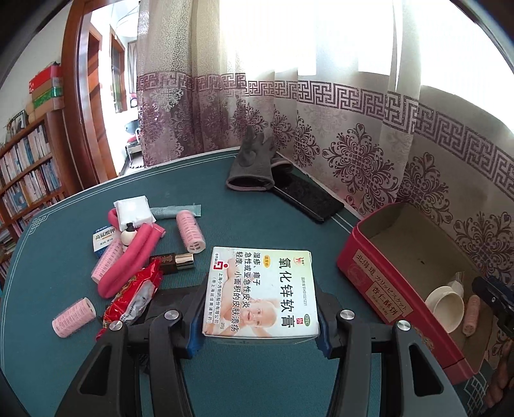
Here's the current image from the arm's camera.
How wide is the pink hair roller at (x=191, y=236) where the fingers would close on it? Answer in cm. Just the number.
2.7
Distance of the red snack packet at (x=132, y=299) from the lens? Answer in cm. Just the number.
15.5
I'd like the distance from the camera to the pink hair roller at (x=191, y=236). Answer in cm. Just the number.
24.3
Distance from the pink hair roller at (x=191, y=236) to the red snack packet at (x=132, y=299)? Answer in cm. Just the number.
11.2
